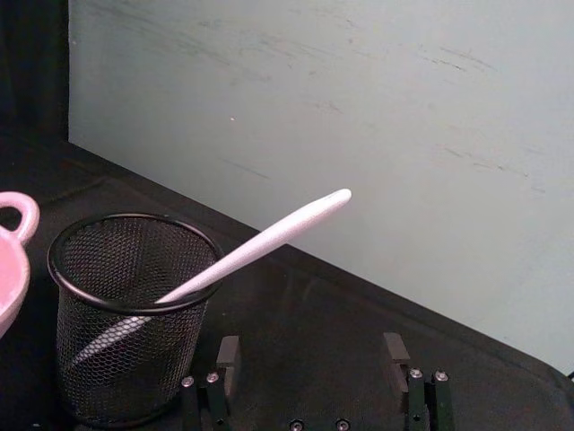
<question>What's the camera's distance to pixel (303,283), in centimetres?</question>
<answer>About 38.7 cm.</answer>
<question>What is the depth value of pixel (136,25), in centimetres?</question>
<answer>About 72.8 cm.</answer>
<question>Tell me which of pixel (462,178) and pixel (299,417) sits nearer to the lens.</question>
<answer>Pixel (299,417).</answer>
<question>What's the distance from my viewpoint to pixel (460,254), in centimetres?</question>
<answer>About 69.5 cm.</answer>
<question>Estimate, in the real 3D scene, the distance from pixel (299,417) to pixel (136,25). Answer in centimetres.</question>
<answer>About 78.8 cm.</answer>
